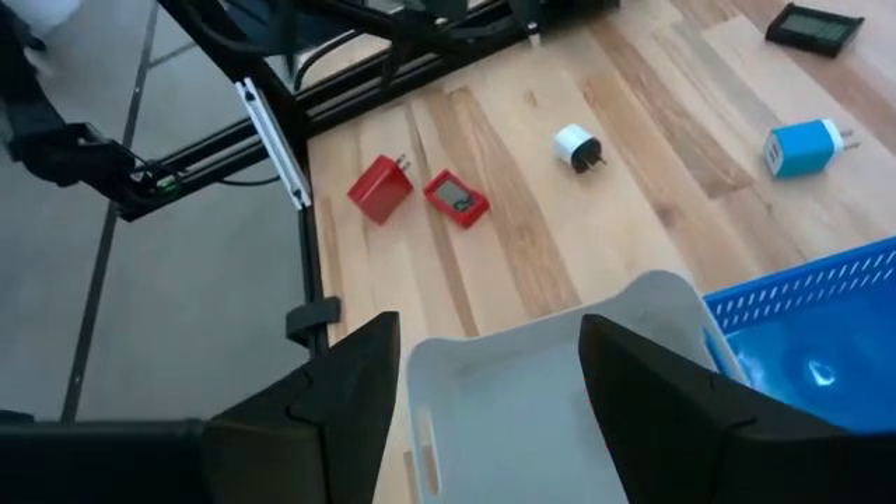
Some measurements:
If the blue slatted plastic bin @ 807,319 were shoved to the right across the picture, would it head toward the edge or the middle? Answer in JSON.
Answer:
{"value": "the edge"}
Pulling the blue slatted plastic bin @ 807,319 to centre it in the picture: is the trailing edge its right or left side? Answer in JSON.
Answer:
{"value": "right"}
